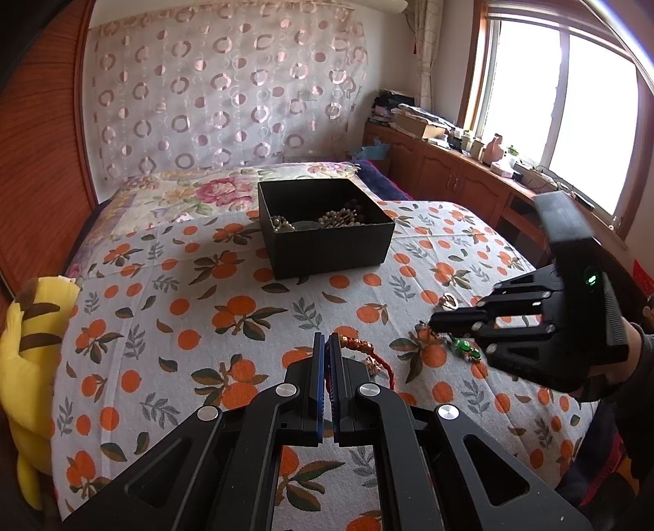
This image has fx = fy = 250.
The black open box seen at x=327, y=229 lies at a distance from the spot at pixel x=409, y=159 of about 71 in.
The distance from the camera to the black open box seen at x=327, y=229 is 9 in.
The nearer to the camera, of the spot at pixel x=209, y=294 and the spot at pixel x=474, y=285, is the spot at pixel x=209, y=294.
